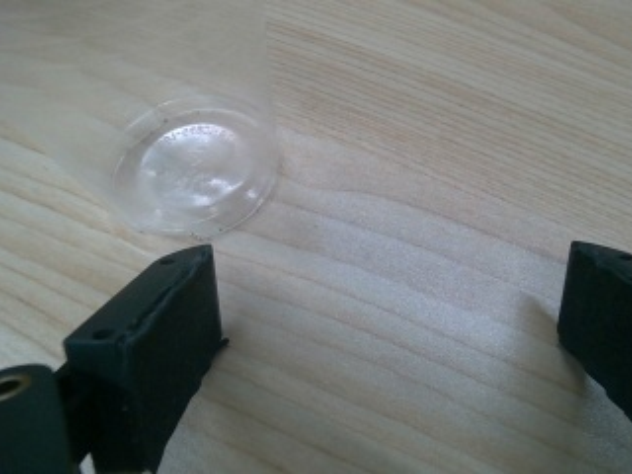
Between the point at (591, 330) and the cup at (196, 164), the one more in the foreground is the point at (591, 330).
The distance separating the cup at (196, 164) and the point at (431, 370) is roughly 8.5 cm.
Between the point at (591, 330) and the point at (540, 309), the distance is 2.4 cm.
